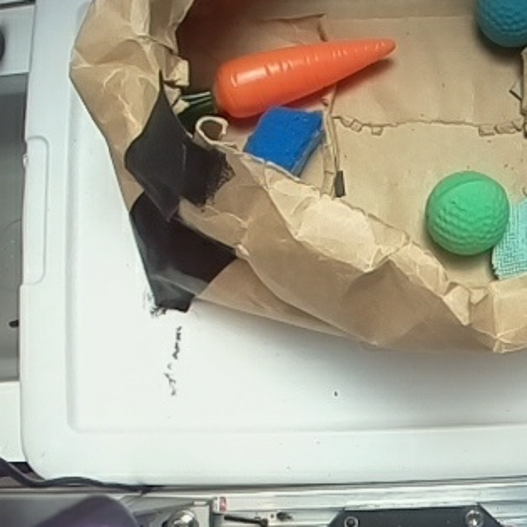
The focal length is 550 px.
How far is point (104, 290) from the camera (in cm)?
28.5
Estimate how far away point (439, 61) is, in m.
0.299
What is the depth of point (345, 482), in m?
0.277
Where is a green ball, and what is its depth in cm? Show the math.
Position in the image: (467, 214)
Endpoints: (466, 171), (466, 256)
Size in pixels = 256 - 171 = 85 px
Real size ≈ 4.2 cm
Depth = focal length × real size / size in pixels = 550 × 4.2 / 85 = 27.2 cm
